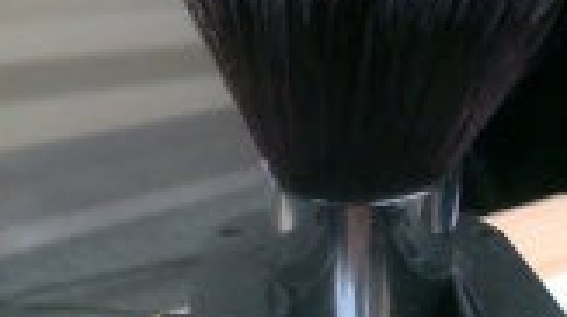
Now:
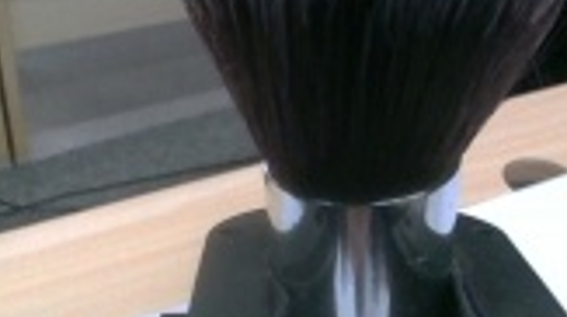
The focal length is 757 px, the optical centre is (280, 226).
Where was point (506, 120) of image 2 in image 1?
hidden
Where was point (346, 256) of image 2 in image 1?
moved
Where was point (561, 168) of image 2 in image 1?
hidden
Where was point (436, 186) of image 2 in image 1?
on the gripper
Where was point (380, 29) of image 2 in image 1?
on the gripper
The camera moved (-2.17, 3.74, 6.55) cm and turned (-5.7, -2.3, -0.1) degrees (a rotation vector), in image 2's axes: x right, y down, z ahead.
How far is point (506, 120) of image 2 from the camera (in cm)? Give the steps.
Same point in image 1: hidden, so can't triangulate
Estimated depth ≈ 50.0 cm
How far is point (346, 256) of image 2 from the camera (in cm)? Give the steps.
Same point in image 1: it moved, so can't triangulate
Estimated depth ≈ 8.5 cm
